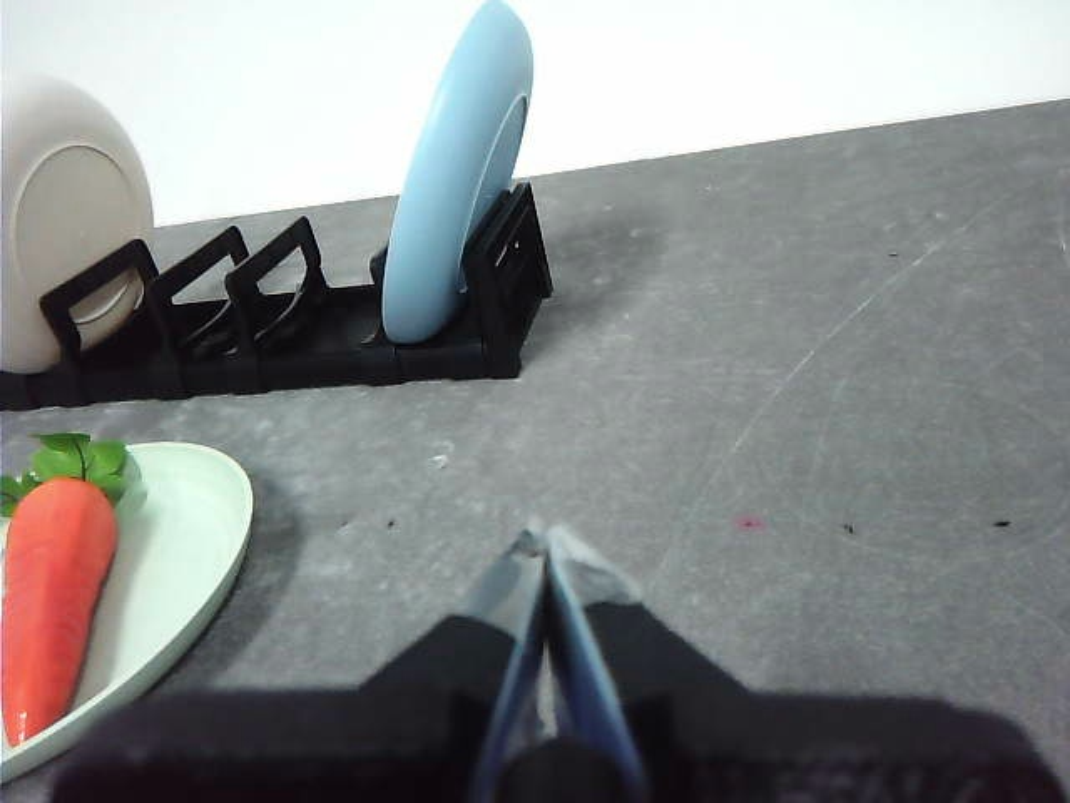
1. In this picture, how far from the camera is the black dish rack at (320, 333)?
around 52.5 cm
